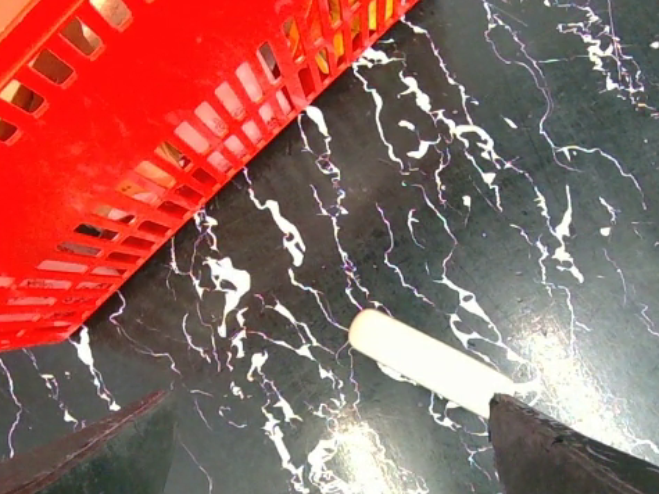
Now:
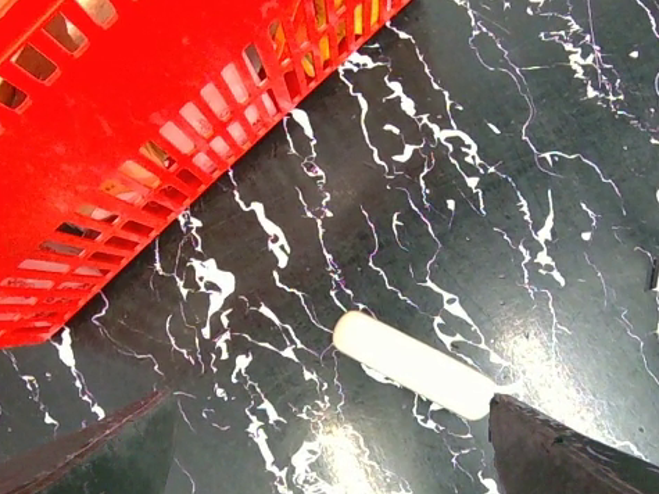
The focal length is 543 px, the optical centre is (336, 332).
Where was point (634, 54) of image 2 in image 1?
[655, 45]
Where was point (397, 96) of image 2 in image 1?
[412, 92]
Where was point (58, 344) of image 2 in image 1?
[77, 343]
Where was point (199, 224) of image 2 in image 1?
[214, 222]
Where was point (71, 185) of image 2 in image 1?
[88, 186]
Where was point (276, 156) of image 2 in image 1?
[291, 153]
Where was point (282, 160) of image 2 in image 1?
[296, 157]
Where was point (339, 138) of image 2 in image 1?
[354, 134]
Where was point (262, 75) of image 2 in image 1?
[277, 73]
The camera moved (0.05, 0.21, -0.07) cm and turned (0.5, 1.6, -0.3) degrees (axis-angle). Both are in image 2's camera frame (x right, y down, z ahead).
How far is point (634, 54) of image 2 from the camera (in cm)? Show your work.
Match in image 1: (655, 45)
Lens distortion: small
Corrected for the turn = (655, 45) rotated by (-0.5, -1.6, 0.3) degrees = (635, 57)
Parallax in y = 57 - 54 = 3 px, too small to triangulate
Estimated depth ≈ 35.6 cm
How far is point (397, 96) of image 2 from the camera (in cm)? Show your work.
Match in image 1: (412, 92)
Lens distortion: small
Corrected for the turn = (412, 92) rotated by (-0.5, -1.6, 0.3) degrees = (398, 99)
Parallax in y = 99 - 96 = 3 px, too small to triangulate
Estimated depth ≈ 37.8 cm
